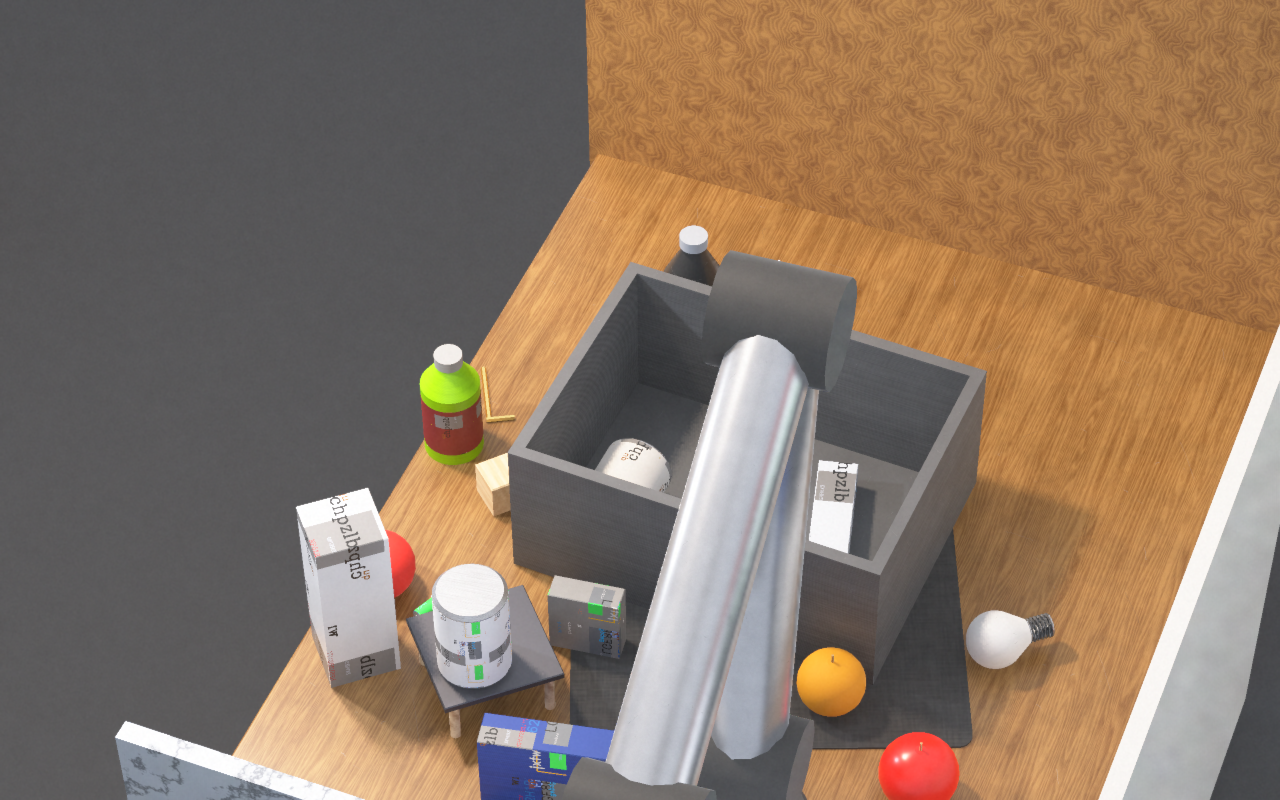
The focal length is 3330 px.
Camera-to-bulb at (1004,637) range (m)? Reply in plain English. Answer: The camera's distance to the bulb at (1004,637) comes out to 3.32m.
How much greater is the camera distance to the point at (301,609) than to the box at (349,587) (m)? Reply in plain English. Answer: The camera's distance to the point at (301,609) is greater than its distance to the box at (349,587) by 1.02m.
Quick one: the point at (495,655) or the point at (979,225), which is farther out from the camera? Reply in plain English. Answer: Seen from the camera, of the point at (979,225) and the point at (495,655) the further one is the point at (979,225).
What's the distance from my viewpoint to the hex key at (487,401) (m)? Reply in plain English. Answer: Seen from the camera, the hex key at (487,401) lies at a depth of 3.62m.
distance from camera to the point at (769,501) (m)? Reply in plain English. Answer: Seen from the camera, the point at (769,501) lies at a depth of 2.74m.
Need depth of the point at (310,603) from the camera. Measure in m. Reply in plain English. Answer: The photo places the point at (310,603) at a depth of 3.34m.
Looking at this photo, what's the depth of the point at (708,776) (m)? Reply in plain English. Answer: The photo places the point at (708,776) at a depth of 3.09m.
